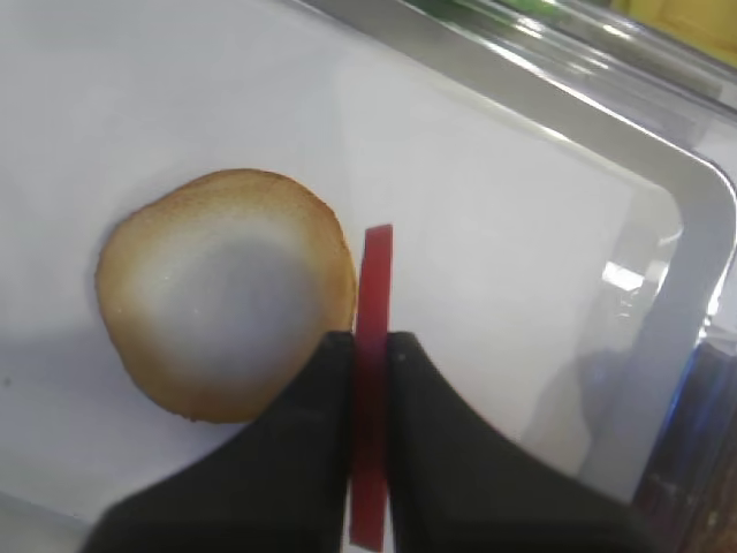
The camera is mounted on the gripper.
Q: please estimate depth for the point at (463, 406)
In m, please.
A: 0.087 m
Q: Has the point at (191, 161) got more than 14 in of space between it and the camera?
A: no
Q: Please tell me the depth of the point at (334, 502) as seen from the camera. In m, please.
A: 0.077 m
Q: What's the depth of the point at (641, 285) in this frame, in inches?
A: 10.3 in
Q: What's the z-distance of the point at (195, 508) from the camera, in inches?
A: 2.2 in
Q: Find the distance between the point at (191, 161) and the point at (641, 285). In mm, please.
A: 207 mm
